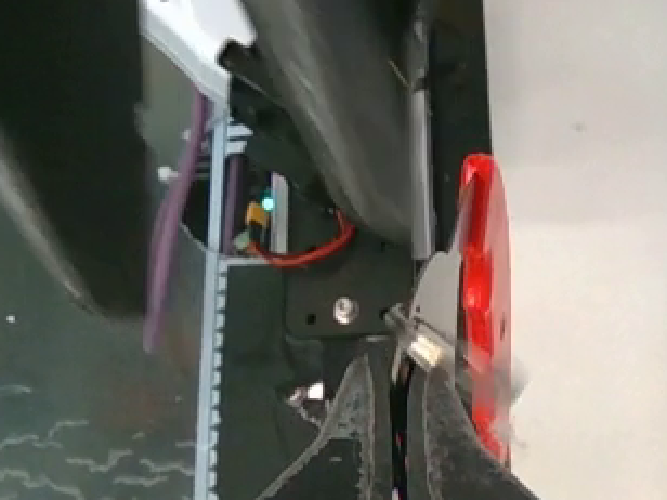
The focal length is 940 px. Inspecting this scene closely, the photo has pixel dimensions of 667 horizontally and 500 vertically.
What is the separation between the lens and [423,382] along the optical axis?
129mm

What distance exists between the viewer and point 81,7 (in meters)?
0.16

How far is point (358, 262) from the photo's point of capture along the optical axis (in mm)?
511

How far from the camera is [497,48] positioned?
55.7 cm

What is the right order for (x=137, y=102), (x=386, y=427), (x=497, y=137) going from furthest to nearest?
(x=497, y=137) → (x=137, y=102) → (x=386, y=427)

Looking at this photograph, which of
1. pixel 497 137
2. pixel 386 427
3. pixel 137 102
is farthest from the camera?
pixel 497 137

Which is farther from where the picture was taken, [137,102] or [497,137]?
[497,137]

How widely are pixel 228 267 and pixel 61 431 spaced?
12.7 centimetres

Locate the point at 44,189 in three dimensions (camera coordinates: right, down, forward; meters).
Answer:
(-0.042, -0.009, 0.140)

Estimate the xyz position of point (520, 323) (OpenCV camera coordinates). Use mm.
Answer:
(101, 39, 493)

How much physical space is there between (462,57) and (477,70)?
13mm

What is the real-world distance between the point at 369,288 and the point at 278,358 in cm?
6.1

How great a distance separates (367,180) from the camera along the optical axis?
0.12 meters

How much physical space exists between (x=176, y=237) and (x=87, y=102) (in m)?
0.40

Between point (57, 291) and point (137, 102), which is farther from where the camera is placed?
point (57, 291)

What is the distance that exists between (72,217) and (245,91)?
273mm

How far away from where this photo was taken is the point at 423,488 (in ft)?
0.30

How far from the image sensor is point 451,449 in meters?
0.10

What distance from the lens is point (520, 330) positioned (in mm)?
492

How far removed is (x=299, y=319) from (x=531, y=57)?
0.679 feet

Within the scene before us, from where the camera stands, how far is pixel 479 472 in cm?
9.6

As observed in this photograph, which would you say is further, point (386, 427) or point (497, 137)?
point (497, 137)

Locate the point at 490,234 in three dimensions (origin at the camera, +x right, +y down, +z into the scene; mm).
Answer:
(31, -3, 183)
